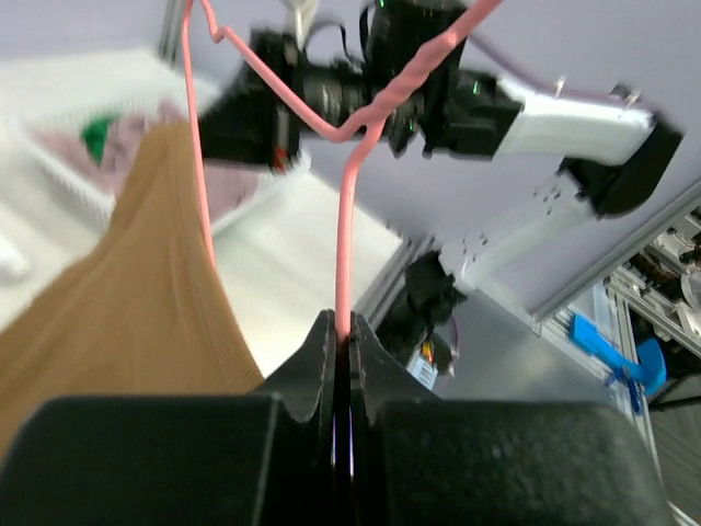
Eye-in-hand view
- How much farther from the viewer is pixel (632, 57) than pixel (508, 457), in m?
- 0.603 metres
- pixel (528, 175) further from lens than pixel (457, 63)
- Yep
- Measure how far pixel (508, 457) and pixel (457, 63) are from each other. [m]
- 0.357 metres
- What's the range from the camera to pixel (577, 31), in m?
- 0.640 metres
